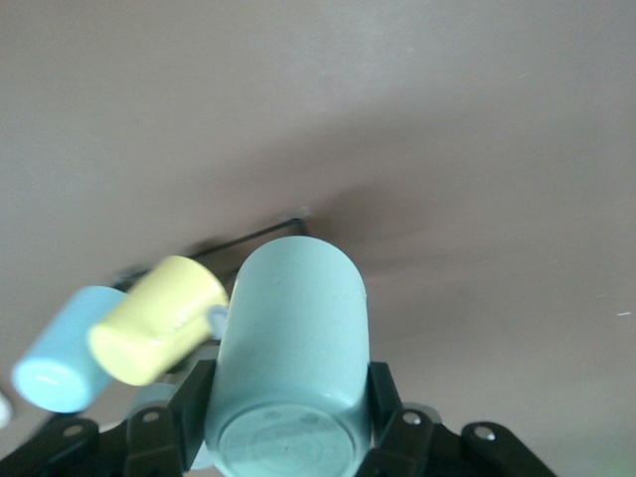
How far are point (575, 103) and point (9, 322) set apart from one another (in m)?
0.66

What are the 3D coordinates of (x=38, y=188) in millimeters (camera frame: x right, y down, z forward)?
(-295, -54, 398)

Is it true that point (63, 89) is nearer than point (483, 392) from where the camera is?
Yes

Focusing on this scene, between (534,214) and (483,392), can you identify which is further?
(483,392)

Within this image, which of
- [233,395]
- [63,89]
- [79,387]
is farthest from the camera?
[63,89]

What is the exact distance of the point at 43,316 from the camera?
1.511 feet

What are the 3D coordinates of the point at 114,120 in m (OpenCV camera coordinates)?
(-0.197, -0.114, 0.365)

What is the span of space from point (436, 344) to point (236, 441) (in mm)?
347

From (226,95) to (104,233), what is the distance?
0.20 meters

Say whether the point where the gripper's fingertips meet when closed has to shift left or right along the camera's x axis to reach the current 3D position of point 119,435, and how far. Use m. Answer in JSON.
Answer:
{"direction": "left", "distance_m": 0.048}

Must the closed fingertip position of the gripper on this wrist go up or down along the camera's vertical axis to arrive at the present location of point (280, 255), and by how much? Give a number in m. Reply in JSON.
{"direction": "up", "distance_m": 0.052}

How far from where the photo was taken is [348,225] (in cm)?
38.6

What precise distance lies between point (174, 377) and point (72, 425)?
0.645ft

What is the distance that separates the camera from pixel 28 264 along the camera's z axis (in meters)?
0.43

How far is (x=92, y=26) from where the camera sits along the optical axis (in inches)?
13.23

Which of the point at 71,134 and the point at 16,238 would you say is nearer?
the point at 71,134

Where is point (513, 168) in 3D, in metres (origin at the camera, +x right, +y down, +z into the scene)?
(0.177, -0.066, 0.352)

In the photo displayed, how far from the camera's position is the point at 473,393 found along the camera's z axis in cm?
45.1

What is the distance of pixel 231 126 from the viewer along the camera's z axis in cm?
35.9

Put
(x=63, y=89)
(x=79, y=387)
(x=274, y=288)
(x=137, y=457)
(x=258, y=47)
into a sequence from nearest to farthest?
(x=137, y=457) < (x=274, y=288) < (x=79, y=387) < (x=258, y=47) < (x=63, y=89)

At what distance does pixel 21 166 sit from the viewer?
0.39 m

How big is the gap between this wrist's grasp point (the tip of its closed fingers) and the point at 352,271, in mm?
56

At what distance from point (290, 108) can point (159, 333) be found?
0.718 ft

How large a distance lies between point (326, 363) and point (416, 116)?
0.27 m

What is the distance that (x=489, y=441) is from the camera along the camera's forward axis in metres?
0.10

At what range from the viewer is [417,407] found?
4.63 inches

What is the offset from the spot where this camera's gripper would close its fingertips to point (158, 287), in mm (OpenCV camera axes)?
(-114, -23, 131)
